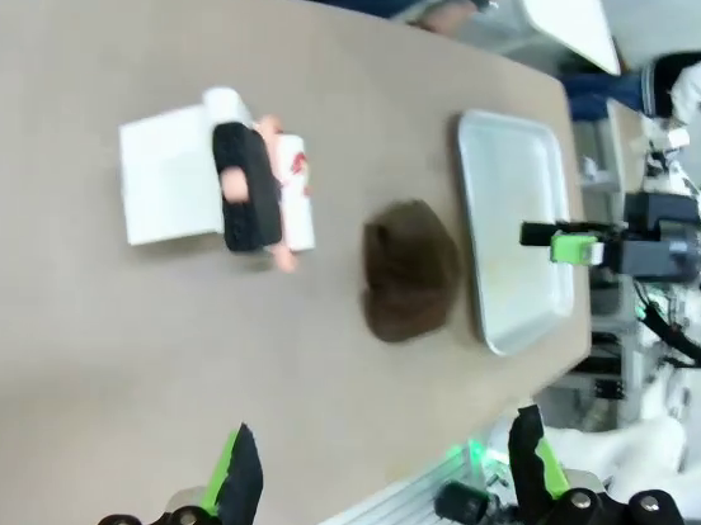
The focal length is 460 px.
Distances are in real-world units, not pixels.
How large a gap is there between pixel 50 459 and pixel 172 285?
18.8cm

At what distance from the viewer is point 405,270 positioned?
0.511 meters

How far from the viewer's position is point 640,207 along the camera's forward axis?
14.46 inches

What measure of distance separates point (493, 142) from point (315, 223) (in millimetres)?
368

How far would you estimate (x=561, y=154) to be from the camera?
849 mm

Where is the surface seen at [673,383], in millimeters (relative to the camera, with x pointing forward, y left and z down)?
(2010, -1760, 636)

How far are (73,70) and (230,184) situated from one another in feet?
0.715

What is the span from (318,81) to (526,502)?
0.471 meters

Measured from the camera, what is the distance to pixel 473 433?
0.637 metres

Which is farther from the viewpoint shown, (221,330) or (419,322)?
(419,322)

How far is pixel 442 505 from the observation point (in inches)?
31.00

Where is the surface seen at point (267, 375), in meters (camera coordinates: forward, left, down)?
(0.434, 0.081, 0.110)

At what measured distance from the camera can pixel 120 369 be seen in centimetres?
34.6

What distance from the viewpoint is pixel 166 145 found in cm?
34.6

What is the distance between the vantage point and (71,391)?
31.8cm

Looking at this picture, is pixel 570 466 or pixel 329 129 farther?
pixel 570 466

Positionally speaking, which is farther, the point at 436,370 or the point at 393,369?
the point at 436,370

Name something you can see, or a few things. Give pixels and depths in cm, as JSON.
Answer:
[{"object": "roller", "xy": [249, 188], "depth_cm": 26.3}, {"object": "cloth", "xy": [410, 270], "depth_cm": 51.2}, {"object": "tray", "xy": [498, 162], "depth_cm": 69.5}]
